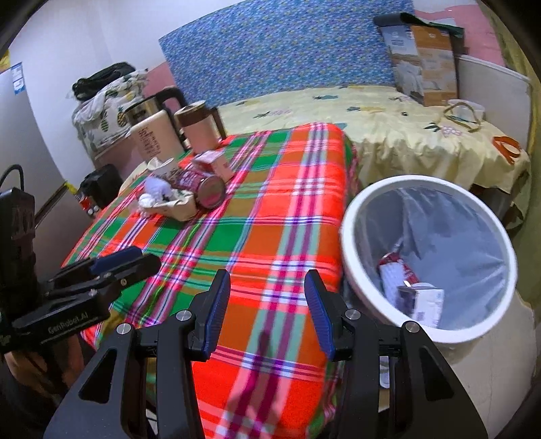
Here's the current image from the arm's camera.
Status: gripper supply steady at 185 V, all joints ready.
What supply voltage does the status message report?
The reported supply voltage is 185 V.
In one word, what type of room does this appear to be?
Bedroom
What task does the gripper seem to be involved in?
Sorting items into a tub
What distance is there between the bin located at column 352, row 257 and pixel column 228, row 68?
Around 158.9 cm.
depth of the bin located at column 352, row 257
Around 18.7 cm.
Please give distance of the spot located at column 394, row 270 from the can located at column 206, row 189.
Around 30.6 cm.
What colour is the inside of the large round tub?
The inside of the tub is grey.
